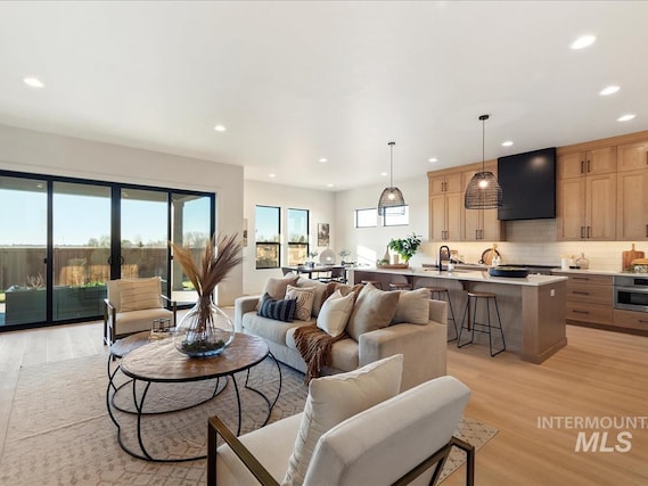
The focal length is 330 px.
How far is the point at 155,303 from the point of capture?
4.34 m

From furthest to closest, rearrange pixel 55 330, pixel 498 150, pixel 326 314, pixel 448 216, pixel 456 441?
pixel 448 216 → pixel 498 150 → pixel 55 330 → pixel 326 314 → pixel 456 441

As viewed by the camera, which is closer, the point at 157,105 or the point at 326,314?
the point at 326,314

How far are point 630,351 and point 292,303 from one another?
416cm

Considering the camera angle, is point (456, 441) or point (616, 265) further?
point (616, 265)

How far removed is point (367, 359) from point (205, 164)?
5.34 metres

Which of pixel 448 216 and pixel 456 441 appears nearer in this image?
pixel 456 441

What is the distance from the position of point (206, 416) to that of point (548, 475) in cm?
225

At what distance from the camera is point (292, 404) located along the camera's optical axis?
105 inches

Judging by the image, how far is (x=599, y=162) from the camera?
5.36 metres

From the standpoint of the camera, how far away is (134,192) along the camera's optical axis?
5.78 m

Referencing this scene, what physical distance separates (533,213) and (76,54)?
22.3 ft

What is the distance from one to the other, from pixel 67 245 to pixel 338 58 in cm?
507

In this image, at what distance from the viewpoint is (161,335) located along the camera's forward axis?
113 inches

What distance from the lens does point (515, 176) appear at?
20.2 feet

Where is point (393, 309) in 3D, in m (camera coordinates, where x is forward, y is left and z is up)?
(2.91, -0.61, -0.58)

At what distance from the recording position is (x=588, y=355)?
155 inches

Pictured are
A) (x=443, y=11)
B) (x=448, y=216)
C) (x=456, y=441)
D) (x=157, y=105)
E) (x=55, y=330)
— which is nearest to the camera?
(x=456, y=441)

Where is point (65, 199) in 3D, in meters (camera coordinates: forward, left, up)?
(5.14, 4.17, 0.70)

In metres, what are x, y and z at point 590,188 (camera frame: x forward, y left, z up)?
(5.46, -4.30, 0.89)

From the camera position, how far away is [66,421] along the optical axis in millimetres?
2364

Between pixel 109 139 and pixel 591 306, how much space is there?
7.97 metres

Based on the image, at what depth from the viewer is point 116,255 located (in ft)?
18.2
